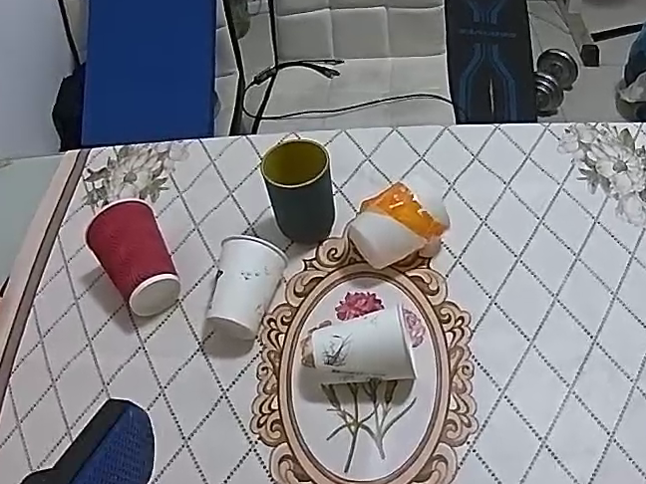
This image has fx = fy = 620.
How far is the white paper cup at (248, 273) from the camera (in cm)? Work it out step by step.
Real size ≈ 10.5 cm
Edge pixels: (230, 336), (259, 238)
Size in the image = √((259 − 230)² + (336 − 238)²) = 102 px
Distance from the camera = focal length × real size ÷ size in the image = 620 × 10.5 ÷ 102 = 63.8 cm
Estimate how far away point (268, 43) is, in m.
1.874
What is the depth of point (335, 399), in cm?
58.7
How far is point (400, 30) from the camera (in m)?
1.408
